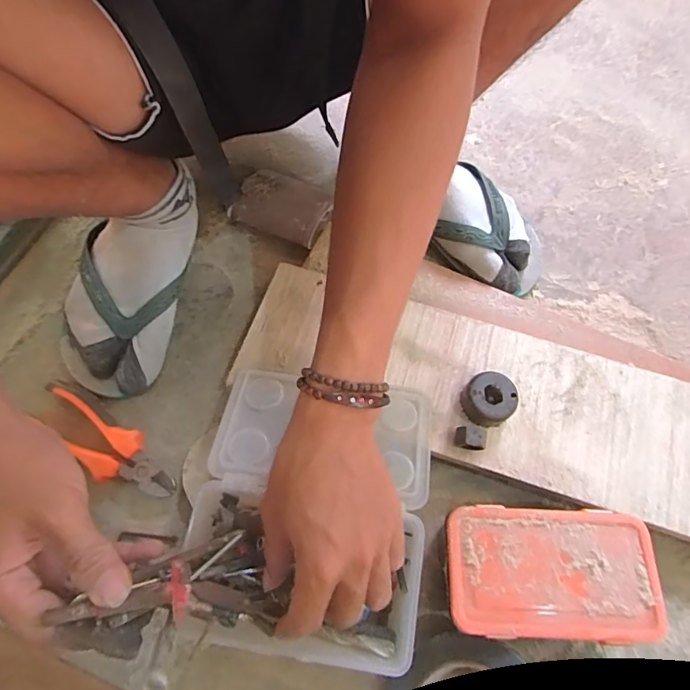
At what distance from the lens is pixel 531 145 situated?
0.563 metres

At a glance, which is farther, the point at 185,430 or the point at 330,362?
the point at 185,430

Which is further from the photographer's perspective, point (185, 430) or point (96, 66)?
point (185, 430)

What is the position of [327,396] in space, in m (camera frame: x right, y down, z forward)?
(-0.010, 0.029, 0.263)

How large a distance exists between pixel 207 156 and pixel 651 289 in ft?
1.464

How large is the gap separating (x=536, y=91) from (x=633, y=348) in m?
0.391

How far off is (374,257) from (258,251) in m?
0.262

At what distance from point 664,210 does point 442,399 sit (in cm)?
36.3

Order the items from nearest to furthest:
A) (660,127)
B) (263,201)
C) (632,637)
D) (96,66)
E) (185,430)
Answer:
(96,66), (632,637), (185,430), (263,201), (660,127)

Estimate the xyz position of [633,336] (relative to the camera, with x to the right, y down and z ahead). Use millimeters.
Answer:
(283, -8, 454)

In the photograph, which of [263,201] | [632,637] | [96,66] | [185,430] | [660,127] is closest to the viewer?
[96,66]

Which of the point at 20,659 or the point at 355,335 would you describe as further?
the point at 20,659

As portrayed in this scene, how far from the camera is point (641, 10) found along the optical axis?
694mm

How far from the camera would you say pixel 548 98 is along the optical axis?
2.009 feet

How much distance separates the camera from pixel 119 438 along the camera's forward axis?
390 millimetres

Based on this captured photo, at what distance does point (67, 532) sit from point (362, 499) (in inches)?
6.51

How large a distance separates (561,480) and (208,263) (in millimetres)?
389

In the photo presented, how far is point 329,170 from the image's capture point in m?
0.541

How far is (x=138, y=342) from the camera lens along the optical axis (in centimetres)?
41.3

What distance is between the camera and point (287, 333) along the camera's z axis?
0.421 meters

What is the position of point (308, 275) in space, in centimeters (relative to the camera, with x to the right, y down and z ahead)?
(-3.5, -6.6, 44.2)

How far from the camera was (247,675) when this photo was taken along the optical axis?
0.352 metres

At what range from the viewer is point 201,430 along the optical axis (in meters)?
0.416
